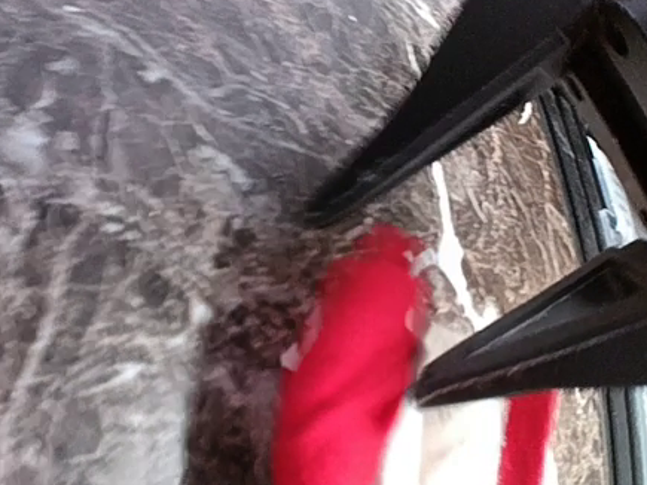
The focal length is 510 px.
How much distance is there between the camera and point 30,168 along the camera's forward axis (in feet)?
0.297

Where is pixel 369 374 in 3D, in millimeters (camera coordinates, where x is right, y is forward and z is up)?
(9, 94, -25)

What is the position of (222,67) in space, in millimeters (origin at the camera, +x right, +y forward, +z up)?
(-28, 134, 49)

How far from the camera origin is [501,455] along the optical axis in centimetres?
12.1

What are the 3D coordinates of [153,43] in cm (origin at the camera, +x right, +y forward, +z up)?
(-4.4, 12.2, 5.2)

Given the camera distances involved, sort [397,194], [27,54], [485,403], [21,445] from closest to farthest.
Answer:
[21,445]
[27,54]
[485,403]
[397,194]

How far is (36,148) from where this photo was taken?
93 millimetres

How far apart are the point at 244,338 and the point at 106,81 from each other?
6.8 centimetres

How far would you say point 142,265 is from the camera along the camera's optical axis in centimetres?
10.0

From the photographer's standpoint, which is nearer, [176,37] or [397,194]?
[176,37]

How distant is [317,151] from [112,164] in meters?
0.062

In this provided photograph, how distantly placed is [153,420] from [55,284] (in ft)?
0.104

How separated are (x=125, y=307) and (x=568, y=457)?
179mm

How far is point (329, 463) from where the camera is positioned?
81 mm

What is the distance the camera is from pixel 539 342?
9.5 centimetres

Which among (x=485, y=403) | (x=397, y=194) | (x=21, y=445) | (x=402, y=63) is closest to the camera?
(x=21, y=445)

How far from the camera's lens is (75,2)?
11.0 centimetres

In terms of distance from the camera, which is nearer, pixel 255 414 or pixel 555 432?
pixel 255 414

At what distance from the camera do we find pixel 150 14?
0.410 feet

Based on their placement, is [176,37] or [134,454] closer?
[134,454]

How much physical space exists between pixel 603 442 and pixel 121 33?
250 mm

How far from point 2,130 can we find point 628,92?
134 millimetres

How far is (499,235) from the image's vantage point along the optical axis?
0.645 feet
